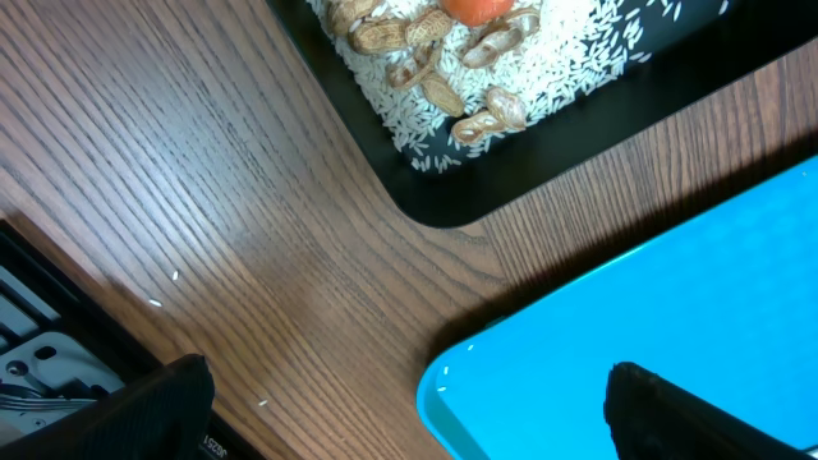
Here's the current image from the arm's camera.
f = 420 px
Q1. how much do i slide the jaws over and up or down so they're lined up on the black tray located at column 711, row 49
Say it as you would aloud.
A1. Thirteen centimetres right, seven centimetres up.

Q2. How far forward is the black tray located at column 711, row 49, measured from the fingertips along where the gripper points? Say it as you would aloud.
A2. Twelve centimetres.

